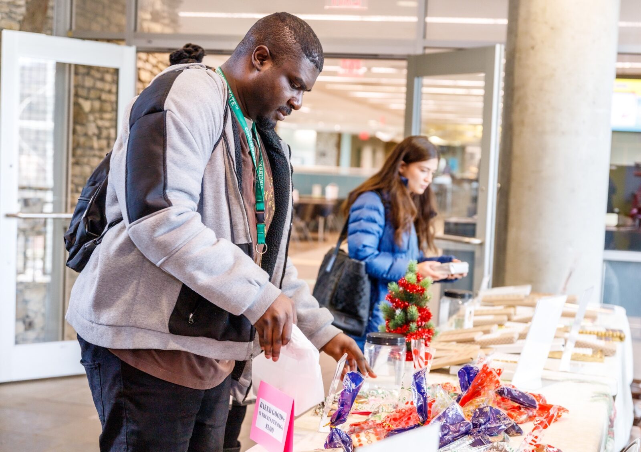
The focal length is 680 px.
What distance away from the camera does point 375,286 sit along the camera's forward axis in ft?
9.46

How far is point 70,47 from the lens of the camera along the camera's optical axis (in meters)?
4.56

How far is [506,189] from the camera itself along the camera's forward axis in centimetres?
433

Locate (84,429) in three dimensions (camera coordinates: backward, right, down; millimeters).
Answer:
(-3684, -1271, 1094)

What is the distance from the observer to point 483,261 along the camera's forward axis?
4.59 metres

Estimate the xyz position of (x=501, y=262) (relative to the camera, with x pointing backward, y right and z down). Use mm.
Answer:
(-4402, 1163, 233)

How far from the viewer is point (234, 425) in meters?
2.04

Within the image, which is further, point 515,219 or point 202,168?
point 515,219

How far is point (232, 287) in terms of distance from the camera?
1044 mm

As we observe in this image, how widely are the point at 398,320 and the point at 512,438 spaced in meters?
0.51

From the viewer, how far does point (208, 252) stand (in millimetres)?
1035

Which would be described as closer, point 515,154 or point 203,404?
point 203,404

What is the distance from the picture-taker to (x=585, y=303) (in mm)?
2379

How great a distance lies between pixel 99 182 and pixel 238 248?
19.2 inches

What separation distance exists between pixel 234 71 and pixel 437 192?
388 cm

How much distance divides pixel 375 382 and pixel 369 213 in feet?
3.90

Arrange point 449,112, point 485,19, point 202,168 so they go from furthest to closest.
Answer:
1. point 449,112
2. point 485,19
3. point 202,168

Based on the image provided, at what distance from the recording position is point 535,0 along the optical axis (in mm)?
4066

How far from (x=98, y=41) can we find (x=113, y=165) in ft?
15.2

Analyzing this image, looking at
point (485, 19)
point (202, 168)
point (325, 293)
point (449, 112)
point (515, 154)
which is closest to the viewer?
point (202, 168)

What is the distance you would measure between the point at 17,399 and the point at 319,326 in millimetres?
3385

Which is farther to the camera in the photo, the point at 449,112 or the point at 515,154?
the point at 449,112

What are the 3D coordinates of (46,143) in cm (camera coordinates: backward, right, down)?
(-472, -189, -57)
